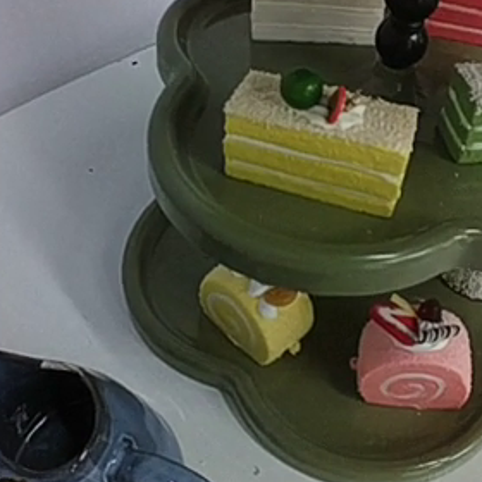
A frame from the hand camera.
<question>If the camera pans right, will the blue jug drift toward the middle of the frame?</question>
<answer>no</answer>
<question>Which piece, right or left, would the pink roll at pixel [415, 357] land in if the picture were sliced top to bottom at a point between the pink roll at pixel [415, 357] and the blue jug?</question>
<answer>right</answer>
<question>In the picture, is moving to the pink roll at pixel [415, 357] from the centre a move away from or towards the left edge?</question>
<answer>away from</answer>
